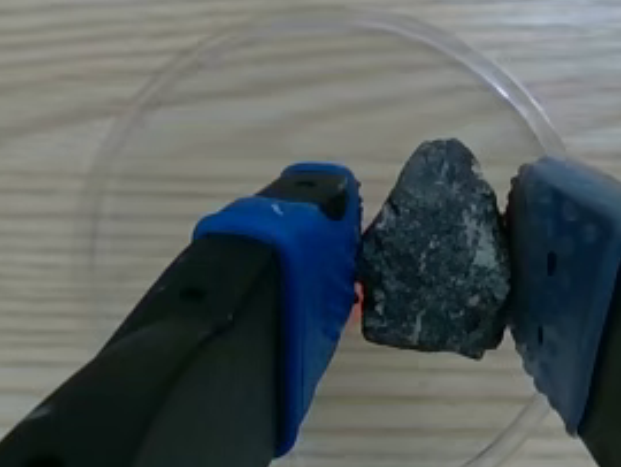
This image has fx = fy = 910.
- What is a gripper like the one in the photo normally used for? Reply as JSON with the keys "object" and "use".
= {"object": "gripper", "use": "grasping and holding objects"}
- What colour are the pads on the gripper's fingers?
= Blue
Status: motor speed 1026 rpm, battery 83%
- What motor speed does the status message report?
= The reported motor speed is 1026 rpm.
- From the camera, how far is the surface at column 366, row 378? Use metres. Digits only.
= 0.170
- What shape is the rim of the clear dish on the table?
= Round
